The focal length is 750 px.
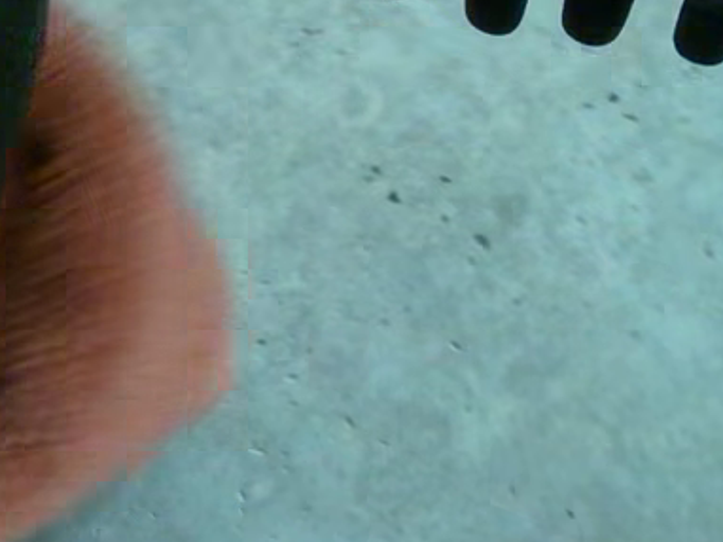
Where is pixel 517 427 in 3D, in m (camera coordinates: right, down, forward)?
(0.121, 0.121, 0.574)

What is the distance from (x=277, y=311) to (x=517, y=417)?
7.95 inches

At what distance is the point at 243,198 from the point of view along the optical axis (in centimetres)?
54.7

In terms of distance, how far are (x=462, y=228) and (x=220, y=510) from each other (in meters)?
0.28

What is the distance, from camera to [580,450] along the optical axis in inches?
22.77

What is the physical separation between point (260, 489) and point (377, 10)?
36.6 cm

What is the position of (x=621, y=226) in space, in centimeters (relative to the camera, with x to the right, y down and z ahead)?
(19.8, -3.4, 56.7)

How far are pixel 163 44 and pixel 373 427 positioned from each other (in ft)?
1.05

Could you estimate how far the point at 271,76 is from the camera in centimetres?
54.2

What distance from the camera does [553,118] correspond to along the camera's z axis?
1.830 feet

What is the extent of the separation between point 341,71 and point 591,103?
187 millimetres

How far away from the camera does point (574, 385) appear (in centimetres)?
57.4

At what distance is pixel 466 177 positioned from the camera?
557 millimetres

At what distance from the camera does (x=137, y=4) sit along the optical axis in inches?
20.93

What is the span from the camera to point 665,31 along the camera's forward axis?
0.56 meters

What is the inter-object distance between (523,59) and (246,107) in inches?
8.09

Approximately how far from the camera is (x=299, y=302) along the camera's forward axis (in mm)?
555

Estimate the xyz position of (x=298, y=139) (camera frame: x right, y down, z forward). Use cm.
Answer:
(-4.6, -9.5, 54.6)
